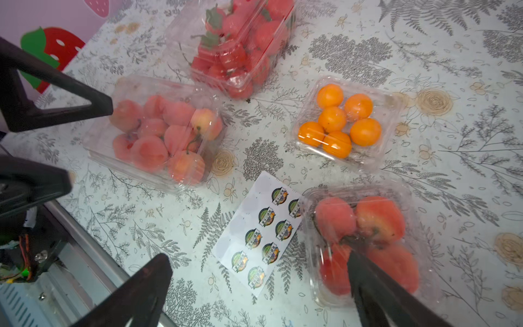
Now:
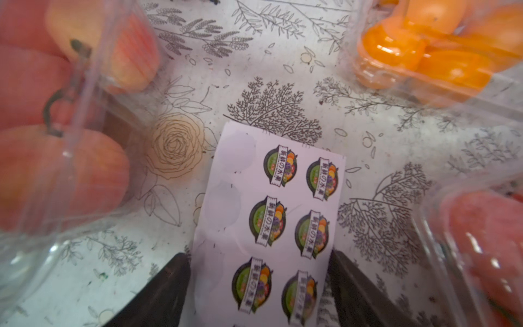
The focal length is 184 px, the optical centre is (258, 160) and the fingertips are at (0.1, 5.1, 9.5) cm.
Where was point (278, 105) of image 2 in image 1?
[266, 150]
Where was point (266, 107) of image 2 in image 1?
[261, 150]
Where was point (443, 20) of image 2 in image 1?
[332, 124]
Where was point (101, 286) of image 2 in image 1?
[187, 211]
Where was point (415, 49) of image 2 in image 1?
[317, 137]
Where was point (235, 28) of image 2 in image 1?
[255, 114]
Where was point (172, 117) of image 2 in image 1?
[222, 150]
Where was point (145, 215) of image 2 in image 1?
[206, 188]
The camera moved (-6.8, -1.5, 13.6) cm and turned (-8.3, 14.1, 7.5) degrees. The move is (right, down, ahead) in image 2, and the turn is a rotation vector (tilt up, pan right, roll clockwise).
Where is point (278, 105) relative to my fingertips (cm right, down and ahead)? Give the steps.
Match in image 1: (266, 150)
Lens distortion: small
Without the rotation = (266, 150) rotated by (8.3, -14.1, -7.5) degrees = (217, 124)
Parallax in x = 217 - 278 = -61 px
Pixels from centre = 217 - 258 = -41 px
Depth = (focal length × move right - pixels from centre × move ahead) / parallax = (184 × (-6.8) - (-41) × 13.6) / (-61) = (-1251.2 - (-557.6)) / (-61) = -693.6 / (-61) = 11.4 cm
Right of the camera ≈ 1.2 cm
Down from the camera ≈ -3.2 cm
Offset = (right, down, depth) - fingertips = (1.2, -3.2, 11.4) - (0.1, 5.1, 9.5) = (1.1, -8.3, 1.9) cm
Between the fingers? no
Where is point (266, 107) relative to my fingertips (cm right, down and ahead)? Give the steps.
Match in image 1: (261, 150)
Lens distortion: small
Without the rotation = (261, 150) rotated by (8.3, -14.1, -7.5) degrees = (211, 125)
Parallax in x = 211 - 266 = -55 px
Pixels from centre = 211 - 258 = -47 px
Depth = (focal length × move right - pixels from centre × move ahead) / parallax = (184 × (-6.8) - (-47) × 13.6) / (-55) = (-1251.2 - (-639.2)) / (-55) = -612 / (-55) = 11.1 cm
Right of the camera ≈ 0.5 cm
Down from the camera ≈ -3.0 cm
Offset = (right, down, depth) - fingertips = (0.5, -3.0, 11.1) - (0.1, 5.1, 9.5) = (0.4, -8.1, 1.6) cm
Between the fingers? no
